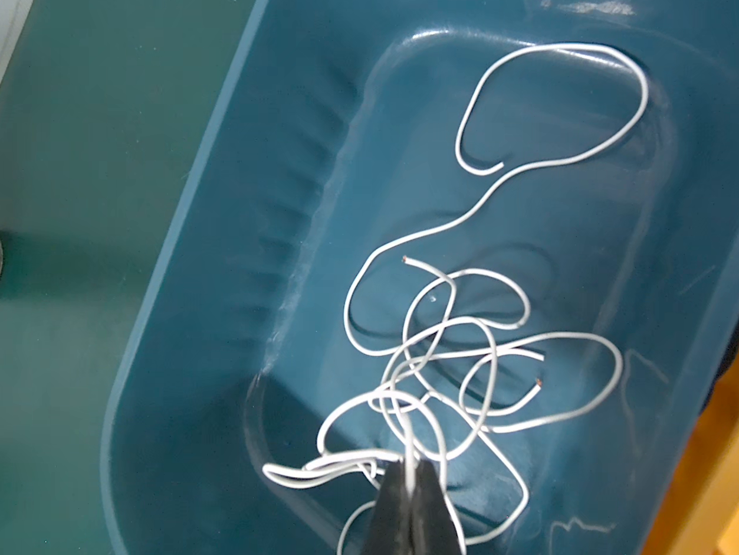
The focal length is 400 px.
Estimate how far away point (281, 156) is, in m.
0.164
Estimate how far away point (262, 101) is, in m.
0.150
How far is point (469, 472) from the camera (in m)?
0.162
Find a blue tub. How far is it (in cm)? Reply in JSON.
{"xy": [396, 2], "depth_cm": 17.7}
